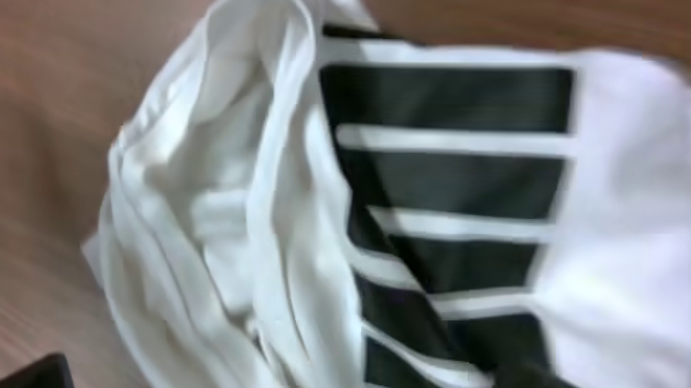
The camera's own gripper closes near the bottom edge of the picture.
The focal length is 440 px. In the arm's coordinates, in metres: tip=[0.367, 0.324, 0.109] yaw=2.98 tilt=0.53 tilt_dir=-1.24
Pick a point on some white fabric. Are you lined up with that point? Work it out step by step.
White fabric: pixel (180, 265)
Where the gripper would land: (352, 308)
Offset right in the picture ≈ -0.078 m
Offset up in the picture ≈ 0.016 m
Picture right, in the arm's axes = (cos(yaw), sin(yaw)) = (cos(2.98), sin(2.98)) = (-0.987, 0.161)
Picture up, in the arm's axes = (-sin(yaw), cos(yaw)) = (-0.161, -0.987)
Move = offset right * picture right + offset up * picture up = -0.078 * (-0.987, 0.161) + 0.016 * (-0.161, -0.987) = (0.074, -0.028) m
Target = tip + move = (0.367, 0.324) + (0.074, -0.028) = (0.441, 0.296) m
Length of the move = sqrt(0.074^2 + (-0.028)^2) = 0.079 m
Lined up (within 0.02 m)? 0.079 >= 0.02, so no
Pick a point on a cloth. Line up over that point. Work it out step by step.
Cloth: pixel (406, 215)
Where the gripper would land: (352, 308)
Offset right in the picture ≈ 0.022 m
Offset up in the picture ≈ 0.039 m
Picture right, in the arm's axes = (cos(yaw), sin(yaw)) = (cos(2.98), sin(2.98)) = (-0.987, 0.161)
Picture up, in the arm's axes = (-sin(yaw), cos(yaw)) = (-0.161, -0.987)
Move = offset right * picture right + offset up * picture up = 0.022 * (-0.987, 0.161) + 0.039 * (-0.161, -0.987) = (-0.028, -0.035) m
Target = tip + move = (0.367, 0.324) + (-0.028, -0.035) = (0.339, 0.289) m
Length of the move = sqrt((-0.028)^2 + (-0.035)^2) = 0.045 m
Lined up to begin with (within 0.02 m)? 0.045 >= 0.02, so no
